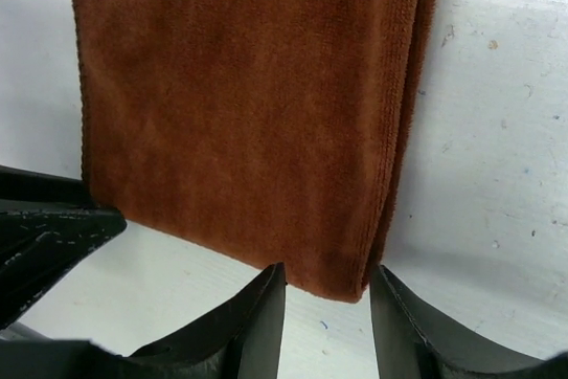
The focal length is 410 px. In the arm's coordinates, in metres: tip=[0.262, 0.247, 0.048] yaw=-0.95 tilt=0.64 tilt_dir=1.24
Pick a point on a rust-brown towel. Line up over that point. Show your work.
Rust-brown towel: pixel (249, 92)
Where the gripper would land: (348, 251)
Error right in the image ≈ -0.044 m
Error up in the image ≈ 0.061 m
Image right, in the arm's axes = (cos(yaw), sin(yaw)) = (cos(-0.95), sin(-0.95)) = (0.582, -0.813)
Image up, in the arm's axes = (-sin(yaw), cos(yaw)) = (0.813, 0.582)
Move = error right × image right + error up × image up = -0.044 × (0.582, -0.813) + 0.061 × (0.813, 0.582) = (0.024, 0.071) m
New position = tip + move = (0.262, 0.247) + (0.024, 0.071) = (0.286, 0.318) m
Distance to move = √(0.024² + 0.071²) = 0.075 m
Lined up before the move (within 0.02 m)? 0.075 ≥ 0.02, so no
